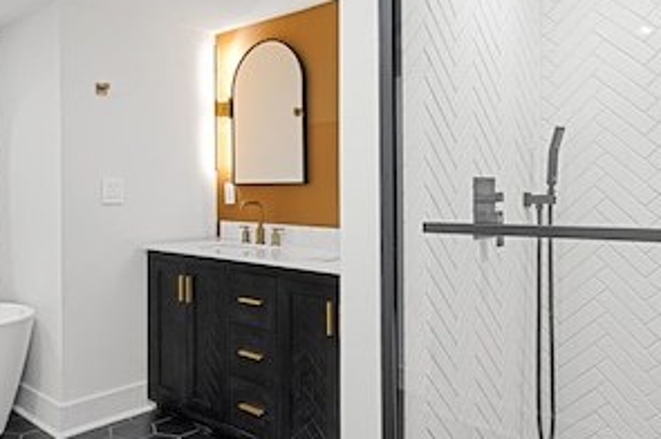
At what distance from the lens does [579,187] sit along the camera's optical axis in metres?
2.05

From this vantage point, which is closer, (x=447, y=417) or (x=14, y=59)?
(x=447, y=417)

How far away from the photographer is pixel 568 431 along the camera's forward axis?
7.35 ft

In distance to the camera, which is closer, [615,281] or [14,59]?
[615,281]

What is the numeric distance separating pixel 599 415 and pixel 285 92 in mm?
2330

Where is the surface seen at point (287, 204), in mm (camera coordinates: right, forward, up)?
(-273, 3876, 90)

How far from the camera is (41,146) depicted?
3.42 meters

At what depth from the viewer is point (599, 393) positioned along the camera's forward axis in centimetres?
222

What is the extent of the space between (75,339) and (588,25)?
9.04 ft

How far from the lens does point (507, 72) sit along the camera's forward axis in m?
2.15

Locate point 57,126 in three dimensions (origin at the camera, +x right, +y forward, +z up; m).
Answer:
(-1.47, 3.29, 0.50)

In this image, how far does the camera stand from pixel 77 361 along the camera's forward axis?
3370 millimetres

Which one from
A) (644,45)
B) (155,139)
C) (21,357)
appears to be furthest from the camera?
(155,139)

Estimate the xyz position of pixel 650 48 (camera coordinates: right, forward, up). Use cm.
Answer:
(87, 203, 48)

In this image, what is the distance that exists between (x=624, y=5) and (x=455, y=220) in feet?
2.51

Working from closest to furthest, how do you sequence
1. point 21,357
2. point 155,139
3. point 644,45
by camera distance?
point 644,45 → point 21,357 → point 155,139

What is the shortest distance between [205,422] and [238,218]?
4.21 feet

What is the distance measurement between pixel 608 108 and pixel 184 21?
102 inches

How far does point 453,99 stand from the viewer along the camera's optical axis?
2136mm

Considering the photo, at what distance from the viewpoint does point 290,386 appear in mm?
2998

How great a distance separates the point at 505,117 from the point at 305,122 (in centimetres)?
176

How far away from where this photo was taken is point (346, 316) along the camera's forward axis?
213 cm

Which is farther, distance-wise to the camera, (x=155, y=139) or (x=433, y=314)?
(x=155, y=139)
